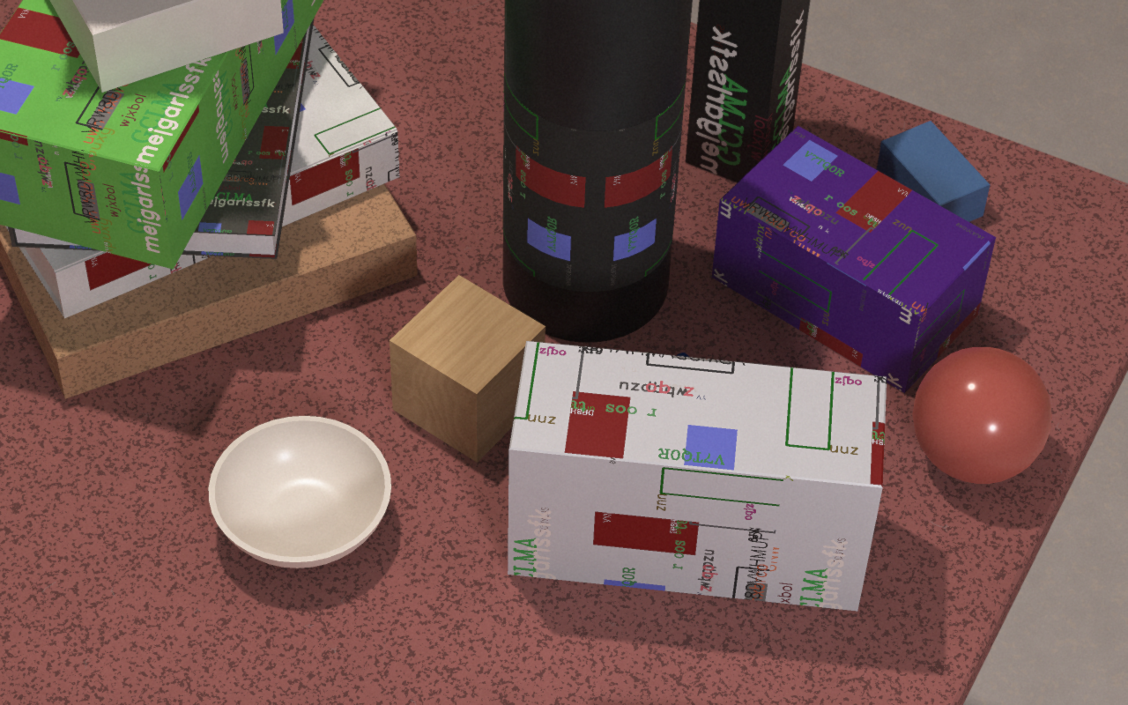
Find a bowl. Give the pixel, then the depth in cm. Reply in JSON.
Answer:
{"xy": [300, 491], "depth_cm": 122.8}

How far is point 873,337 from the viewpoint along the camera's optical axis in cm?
126.9

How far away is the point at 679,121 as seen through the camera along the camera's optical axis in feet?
3.990

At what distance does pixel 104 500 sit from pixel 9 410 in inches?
3.04

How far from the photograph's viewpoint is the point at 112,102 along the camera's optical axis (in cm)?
118.3

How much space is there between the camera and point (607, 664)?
1.173 m

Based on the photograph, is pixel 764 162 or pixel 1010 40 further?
pixel 1010 40

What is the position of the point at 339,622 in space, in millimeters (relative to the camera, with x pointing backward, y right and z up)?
(-1185, -106, -128)

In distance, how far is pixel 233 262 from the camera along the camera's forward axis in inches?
50.54

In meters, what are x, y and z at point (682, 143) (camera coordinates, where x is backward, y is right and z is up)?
(-1.392, 0.066, 0.116)

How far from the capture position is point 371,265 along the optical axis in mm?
1301

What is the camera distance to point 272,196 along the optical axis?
1.241 m

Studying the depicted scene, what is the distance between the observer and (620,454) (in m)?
1.126

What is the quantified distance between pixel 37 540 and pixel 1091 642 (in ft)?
3.683

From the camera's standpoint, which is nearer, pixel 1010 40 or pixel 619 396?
pixel 619 396

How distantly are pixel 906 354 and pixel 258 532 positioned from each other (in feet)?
1.097

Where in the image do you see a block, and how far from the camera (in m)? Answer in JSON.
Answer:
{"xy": [934, 170], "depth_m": 1.347}

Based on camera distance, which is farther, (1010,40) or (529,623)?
(1010,40)

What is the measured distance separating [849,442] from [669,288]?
217mm
